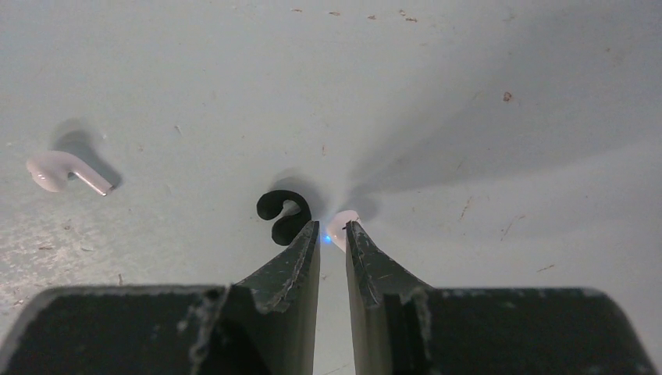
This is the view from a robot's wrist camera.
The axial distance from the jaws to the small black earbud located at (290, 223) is 0.9 centimeters.
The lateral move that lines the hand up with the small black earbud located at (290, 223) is 2.0 centimeters to the left.
